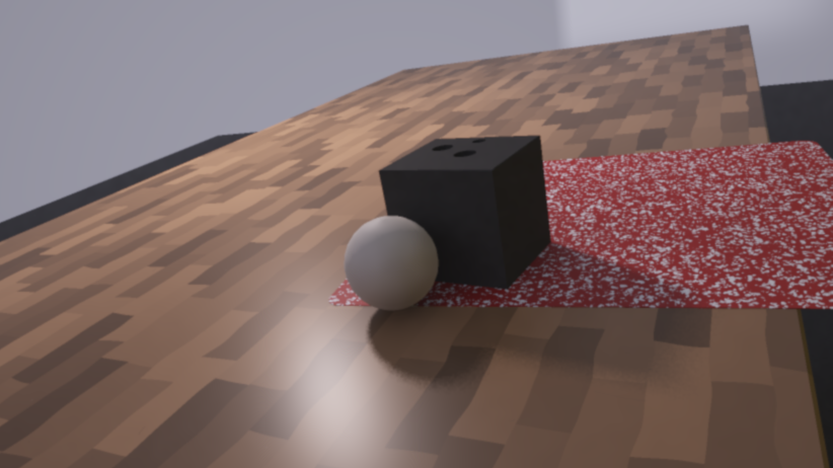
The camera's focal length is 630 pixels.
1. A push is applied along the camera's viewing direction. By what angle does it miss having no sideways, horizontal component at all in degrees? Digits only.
69
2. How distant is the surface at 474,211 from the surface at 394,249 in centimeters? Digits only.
5.6
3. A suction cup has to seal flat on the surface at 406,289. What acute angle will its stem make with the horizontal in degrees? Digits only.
14
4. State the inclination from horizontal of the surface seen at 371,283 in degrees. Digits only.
89
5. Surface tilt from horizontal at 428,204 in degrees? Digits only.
90
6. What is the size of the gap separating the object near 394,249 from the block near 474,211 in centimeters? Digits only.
0.5
